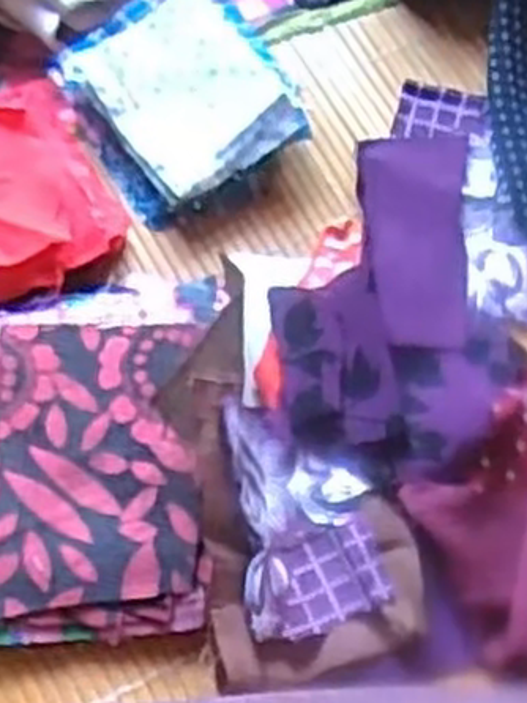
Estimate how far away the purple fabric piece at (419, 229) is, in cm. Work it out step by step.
Endpoints: (412, 138), (415, 347)
True size ≈ 8.3 cm
Apparent size = sqrt((415 - 412)^2 + (347 - 138)^2) = 209 px
Focal length ≈ 1160 px
Distance = focal length * true size / apparent size = 1160 * 8.3 / 209 = 46.1 cm
